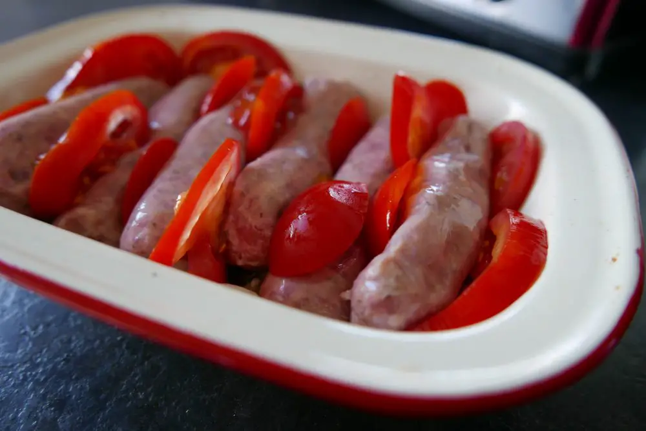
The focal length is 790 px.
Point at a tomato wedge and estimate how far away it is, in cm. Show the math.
Location: (499, 274)
Edges: (440, 330), (541, 222)
Size in pixels = √((541 − 440)² + (330 − 222)²) = 148 px
Real size ≈ 5.4 cm
Distance = focal length × real size / size in pixels = 790 × 5.4 / 148 = 28.8 cm
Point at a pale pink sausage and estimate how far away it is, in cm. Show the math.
Location: (431, 235)
Edges: (383, 328), (484, 130)
Size in pixels = √((484 − 383)² + (328 − 130)²) = 222 px
Real size ≈ 8.5 cm
Distance = focal length × real size / size in pixels = 790 × 8.5 / 222 = 30.2 cm
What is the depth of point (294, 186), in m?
0.343
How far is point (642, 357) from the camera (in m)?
0.329
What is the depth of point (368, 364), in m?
0.248
